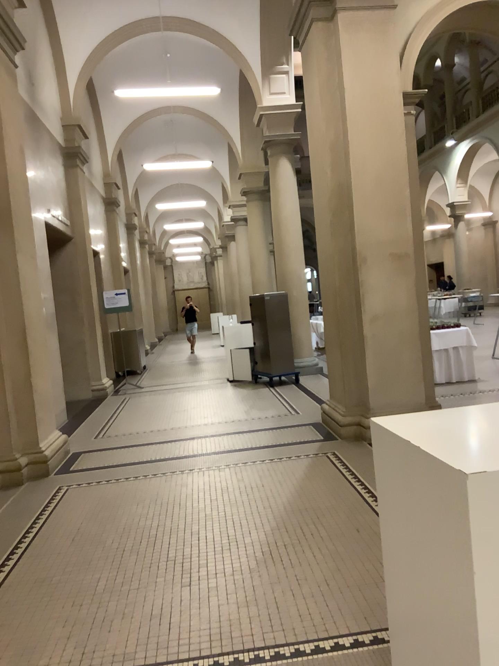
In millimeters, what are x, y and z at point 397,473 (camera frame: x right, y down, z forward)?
(407, 394, 1540)

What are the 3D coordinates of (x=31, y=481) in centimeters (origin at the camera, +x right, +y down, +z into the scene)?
(-193, 132, 490)

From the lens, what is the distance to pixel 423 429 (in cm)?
153

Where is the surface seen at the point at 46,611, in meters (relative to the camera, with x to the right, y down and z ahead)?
(-0.98, 1.35, 2.68)

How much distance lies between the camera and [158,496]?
4086 mm

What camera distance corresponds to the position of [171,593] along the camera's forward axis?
2723 mm

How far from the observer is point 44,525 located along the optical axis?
12.4 feet

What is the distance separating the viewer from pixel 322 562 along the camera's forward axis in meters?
2.90

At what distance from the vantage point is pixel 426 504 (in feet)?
4.50

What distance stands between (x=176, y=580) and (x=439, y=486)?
1974 millimetres

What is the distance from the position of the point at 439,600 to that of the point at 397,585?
293mm

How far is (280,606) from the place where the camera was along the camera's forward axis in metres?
2.53

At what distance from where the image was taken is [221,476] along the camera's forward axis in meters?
4.44

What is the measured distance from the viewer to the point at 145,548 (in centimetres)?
324

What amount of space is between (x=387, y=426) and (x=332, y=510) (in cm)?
213
